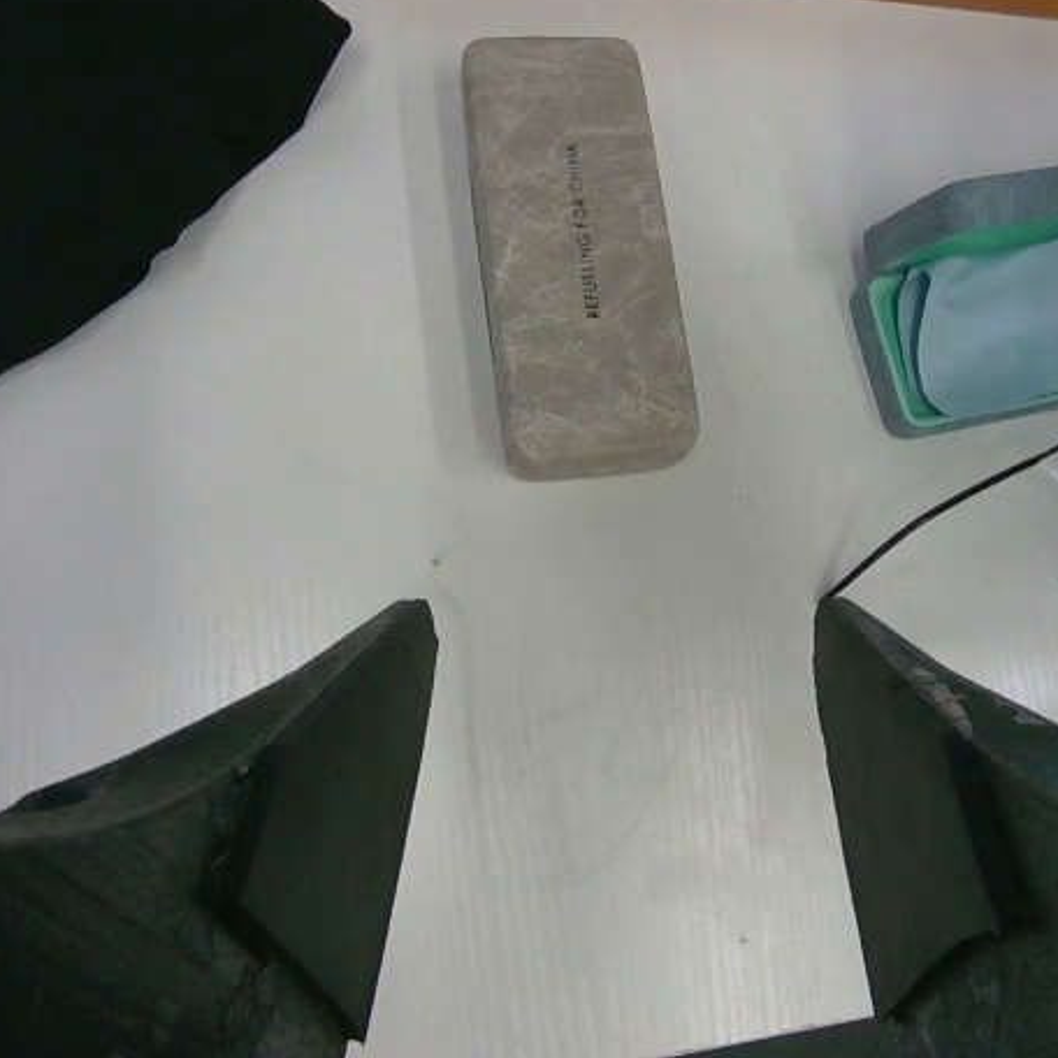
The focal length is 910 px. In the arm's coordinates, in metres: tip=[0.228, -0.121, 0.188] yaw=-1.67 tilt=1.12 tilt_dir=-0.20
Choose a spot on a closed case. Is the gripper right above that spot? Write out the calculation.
Closed case: pixel (574, 249)
Where the gripper would land: (525, 669)
Error right in the picture ~ 0.010 m
Error up in the picture ~ 0.142 m
Picture right, in the arm's axes = (cos(yaw), sin(yaw)) = (cos(-1.67), sin(-1.67)) = (-0.099, -0.995)
Picture up, in the arm's axes = (-sin(yaw), cos(yaw)) = (0.995, -0.099)
Move = error right * picture right + error up * picture up = 0.010 * (-0.099, -0.995) + 0.142 * (0.995, -0.099) = (0.140, -0.024) m
Goal = tip + move = (0.228, -0.121) + (0.140, -0.024) = (0.368, -0.145) m
Distance to move = sqrt(0.140**2 + (-0.024)**2) = 0.142 m
Lined up (within 0.02 m)? 0.142 >= 0.02, so no
